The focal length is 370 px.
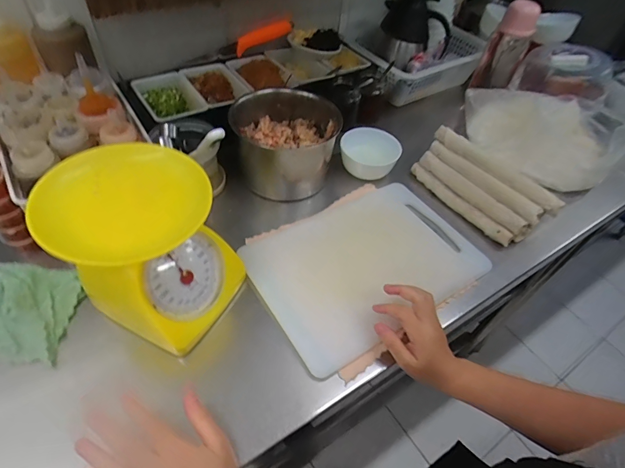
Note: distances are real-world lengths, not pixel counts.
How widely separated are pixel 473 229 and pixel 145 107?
578mm

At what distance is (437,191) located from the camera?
25.82 inches

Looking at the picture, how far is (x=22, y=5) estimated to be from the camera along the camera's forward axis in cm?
54.0

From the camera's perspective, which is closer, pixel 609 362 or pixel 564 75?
pixel 564 75

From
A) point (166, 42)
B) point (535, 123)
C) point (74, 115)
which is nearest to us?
point (74, 115)

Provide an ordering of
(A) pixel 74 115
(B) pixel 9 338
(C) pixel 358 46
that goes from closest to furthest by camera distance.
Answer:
(B) pixel 9 338, (A) pixel 74 115, (C) pixel 358 46

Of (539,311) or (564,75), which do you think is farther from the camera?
(539,311)

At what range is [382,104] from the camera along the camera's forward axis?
2.822 ft

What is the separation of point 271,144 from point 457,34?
0.689 metres

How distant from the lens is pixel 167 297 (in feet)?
1.381

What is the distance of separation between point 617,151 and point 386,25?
1.777 feet

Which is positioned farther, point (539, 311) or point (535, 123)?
point (539, 311)

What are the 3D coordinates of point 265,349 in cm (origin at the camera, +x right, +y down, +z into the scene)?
(-7.4, 18.1, 58.7)

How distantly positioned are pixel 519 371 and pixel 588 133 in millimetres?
1085

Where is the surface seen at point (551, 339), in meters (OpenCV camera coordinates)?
(0.971, 0.429, 1.518)

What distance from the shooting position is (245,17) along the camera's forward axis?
2.354 ft

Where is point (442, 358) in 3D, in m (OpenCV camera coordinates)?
(0.154, 0.146, 0.441)

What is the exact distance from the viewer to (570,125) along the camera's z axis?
2.544 ft

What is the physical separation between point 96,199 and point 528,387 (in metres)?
0.500

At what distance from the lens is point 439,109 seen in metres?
0.902

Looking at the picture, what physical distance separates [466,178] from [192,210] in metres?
0.461

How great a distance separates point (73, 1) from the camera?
0.556 meters

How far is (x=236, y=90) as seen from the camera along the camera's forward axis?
0.717 metres
